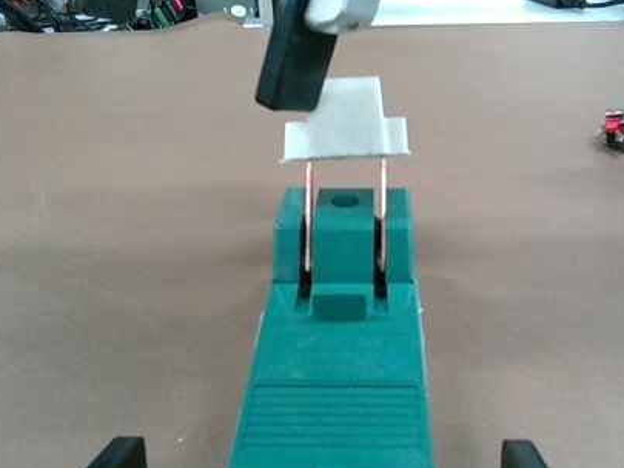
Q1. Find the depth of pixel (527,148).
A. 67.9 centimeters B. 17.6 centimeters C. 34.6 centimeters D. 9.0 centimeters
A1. C

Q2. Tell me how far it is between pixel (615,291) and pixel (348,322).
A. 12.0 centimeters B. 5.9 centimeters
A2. A

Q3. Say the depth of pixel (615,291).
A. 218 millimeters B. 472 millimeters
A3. A

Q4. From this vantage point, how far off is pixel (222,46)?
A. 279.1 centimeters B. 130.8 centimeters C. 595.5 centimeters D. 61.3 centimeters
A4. D

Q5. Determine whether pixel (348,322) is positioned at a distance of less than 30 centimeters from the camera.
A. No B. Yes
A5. B

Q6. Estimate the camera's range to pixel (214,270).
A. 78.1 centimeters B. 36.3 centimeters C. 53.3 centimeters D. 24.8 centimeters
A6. D

